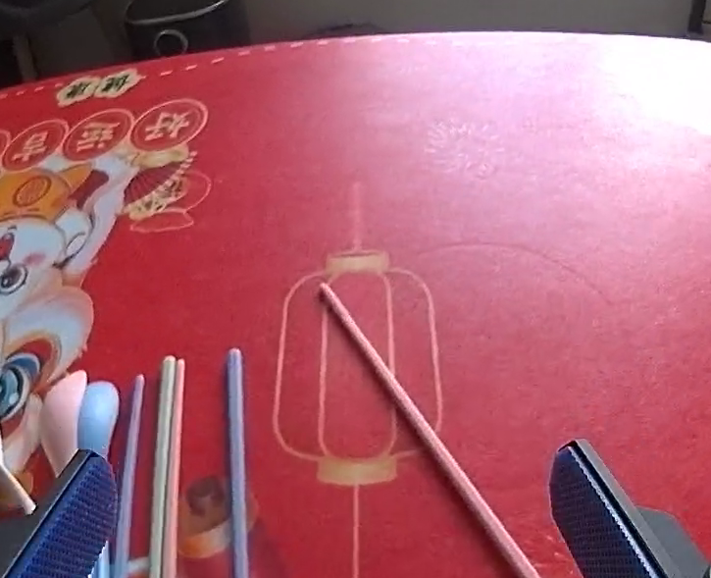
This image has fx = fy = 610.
Camera-to-point column 435, row 297 range? I need it in m. Return JSON. Answer: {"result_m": 0.361}
camera to point column 16, row 43 distance pls
I need it in m. Return JSON. Answer: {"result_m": 1.006}
How far back from the lens is point column 709, row 379? I need it in m. Return JSON. Answer: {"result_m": 0.305}
What's the distance from my viewpoint to point column 708, row 334? I need it in m. Return JSON. Answer: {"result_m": 0.326}
please estimate depth for point column 202, row 546
I need it in m. Return JSON. Answer: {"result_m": 0.269}
